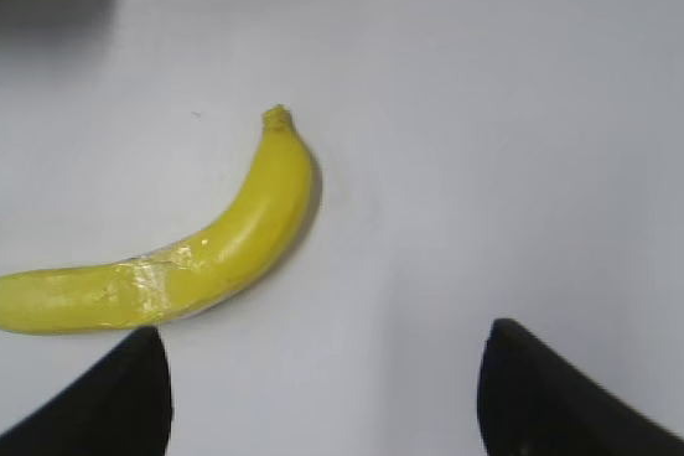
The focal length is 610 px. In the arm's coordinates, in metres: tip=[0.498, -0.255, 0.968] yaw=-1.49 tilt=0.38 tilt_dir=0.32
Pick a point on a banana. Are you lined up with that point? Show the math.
Banana: pixel (167, 250)
Going straight down, the gripper lands at: (354, 275)
Gap right in the picture ≈ -0.086 m
Gap up in the picture ≈ 0.015 m
Picture right, in the arm's axes = (cos(yaw), sin(yaw)) = (cos(-1.49), sin(-1.49)) = (0.081, -0.997)
Picture up, in the arm's axes = (-sin(yaw), cos(yaw)) = (0.997, 0.081)
Move = gap right * picture right + gap up * picture up = -0.086 * (0.081, -0.997) + 0.015 * (0.997, 0.081) = (0.008, 0.087) m
Goal = tip + move = (0.498, -0.255) + (0.008, 0.087) = (0.506, -0.168) m
Length of the move = sqrt(0.008^2 + 0.087^2) = 0.087 m
Lined up (within 0.02 m)? 0.087 >= 0.02, so no
